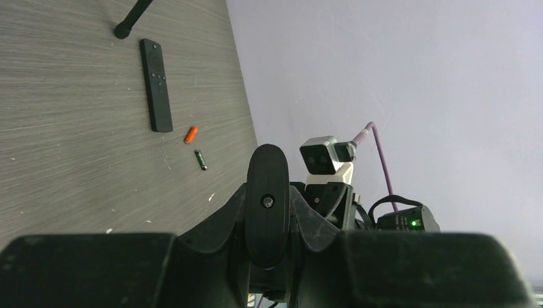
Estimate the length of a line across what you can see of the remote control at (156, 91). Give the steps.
True size ≈ 15.1 cm
Edge pixels: (149, 40), (162, 131)
Size in the image = sqrt((162 - 149)^2 + (131 - 40)^2) = 92 px
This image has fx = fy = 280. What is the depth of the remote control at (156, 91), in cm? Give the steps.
Distance = focal length * true size / size in the image = 280 * 15.1 / 92 = 46.0 cm
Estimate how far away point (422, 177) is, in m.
0.728
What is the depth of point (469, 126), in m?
0.668
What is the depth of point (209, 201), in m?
0.556
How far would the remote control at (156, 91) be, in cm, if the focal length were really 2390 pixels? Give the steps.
Distance = focal length * true size / size in the image = 2390 * 15.1 / 92 = 392.3 cm
